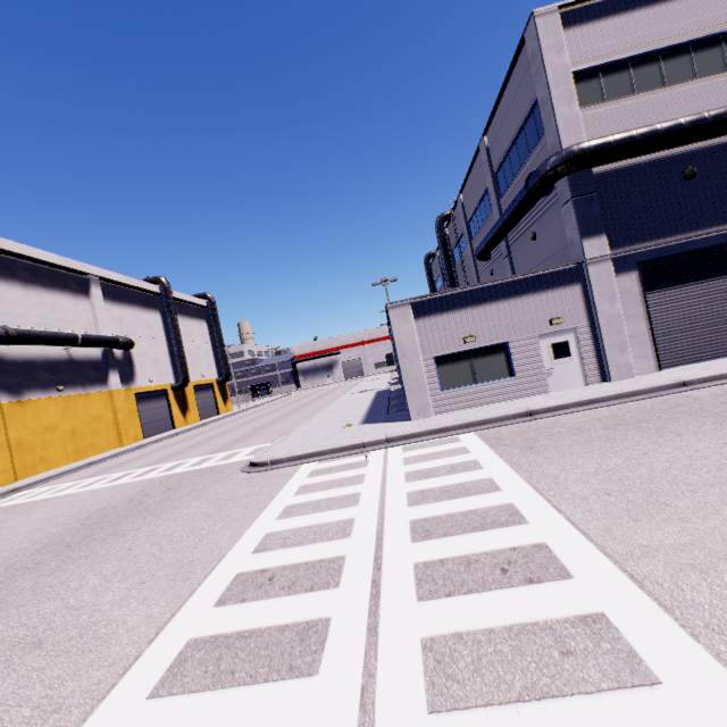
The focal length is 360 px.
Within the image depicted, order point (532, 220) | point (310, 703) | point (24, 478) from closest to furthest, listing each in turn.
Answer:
point (310, 703) → point (532, 220) → point (24, 478)

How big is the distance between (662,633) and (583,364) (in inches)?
515

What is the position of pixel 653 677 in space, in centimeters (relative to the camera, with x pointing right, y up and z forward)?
(235, -254, 294)

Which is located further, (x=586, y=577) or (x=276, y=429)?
(x=276, y=429)

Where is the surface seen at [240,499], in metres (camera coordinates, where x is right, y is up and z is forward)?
(-3.42, -3.77, 10.09)

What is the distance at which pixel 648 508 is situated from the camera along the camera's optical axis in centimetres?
540

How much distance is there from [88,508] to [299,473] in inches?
311

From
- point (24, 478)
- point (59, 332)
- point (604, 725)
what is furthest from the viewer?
point (59, 332)

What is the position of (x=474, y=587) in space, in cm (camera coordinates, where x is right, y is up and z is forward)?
(136, -275, 446)

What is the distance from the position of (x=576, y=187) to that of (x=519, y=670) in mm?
16295

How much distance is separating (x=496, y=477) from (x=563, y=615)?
162 inches

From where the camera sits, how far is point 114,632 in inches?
201

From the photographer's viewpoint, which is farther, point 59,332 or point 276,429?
point 59,332

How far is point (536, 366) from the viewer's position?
581 inches

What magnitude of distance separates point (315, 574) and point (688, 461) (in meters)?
6.92

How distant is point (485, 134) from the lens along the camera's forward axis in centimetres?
2220

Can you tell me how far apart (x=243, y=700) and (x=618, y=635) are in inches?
143

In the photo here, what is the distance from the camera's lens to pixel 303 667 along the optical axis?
3.79m

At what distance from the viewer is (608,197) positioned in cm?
1445

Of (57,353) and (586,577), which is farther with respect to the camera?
(57,353)

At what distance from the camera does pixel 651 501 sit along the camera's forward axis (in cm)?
557

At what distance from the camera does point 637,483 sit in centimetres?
623

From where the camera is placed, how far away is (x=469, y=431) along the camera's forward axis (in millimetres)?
12156
